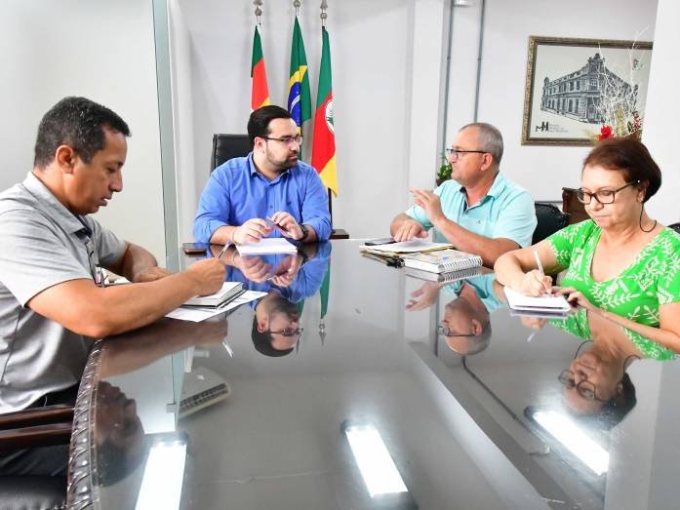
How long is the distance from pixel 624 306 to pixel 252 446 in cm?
117

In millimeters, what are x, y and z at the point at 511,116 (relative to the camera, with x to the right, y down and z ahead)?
(1605, -1296, 5011)

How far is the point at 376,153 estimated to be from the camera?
4.88 meters

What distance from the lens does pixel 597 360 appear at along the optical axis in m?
0.99

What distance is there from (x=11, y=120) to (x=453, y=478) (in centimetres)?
410

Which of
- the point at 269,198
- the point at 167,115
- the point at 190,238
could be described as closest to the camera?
the point at 269,198

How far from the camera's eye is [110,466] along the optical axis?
0.62 metres

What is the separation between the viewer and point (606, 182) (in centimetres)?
144

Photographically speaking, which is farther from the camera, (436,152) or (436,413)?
(436,152)

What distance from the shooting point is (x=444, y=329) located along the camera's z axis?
1.17 m

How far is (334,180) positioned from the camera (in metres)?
4.61

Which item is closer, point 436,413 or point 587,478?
point 587,478

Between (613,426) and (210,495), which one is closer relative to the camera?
(210,495)

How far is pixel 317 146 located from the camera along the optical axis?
4551 mm

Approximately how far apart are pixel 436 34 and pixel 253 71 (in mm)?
1596

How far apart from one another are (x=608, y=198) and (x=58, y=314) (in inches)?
53.8

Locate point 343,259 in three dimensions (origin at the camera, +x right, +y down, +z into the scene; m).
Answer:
(0.01, 0.02, 1.96)

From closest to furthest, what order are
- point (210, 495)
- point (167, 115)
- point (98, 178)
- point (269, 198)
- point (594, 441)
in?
point (210, 495)
point (594, 441)
point (98, 178)
point (269, 198)
point (167, 115)

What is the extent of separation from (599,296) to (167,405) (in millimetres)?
1215

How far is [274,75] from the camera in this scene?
4.55 m

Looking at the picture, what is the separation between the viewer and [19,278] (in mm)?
1041

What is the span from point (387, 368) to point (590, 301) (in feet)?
2.77

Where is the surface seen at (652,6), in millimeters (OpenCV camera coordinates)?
(2935, -2341, 5069)
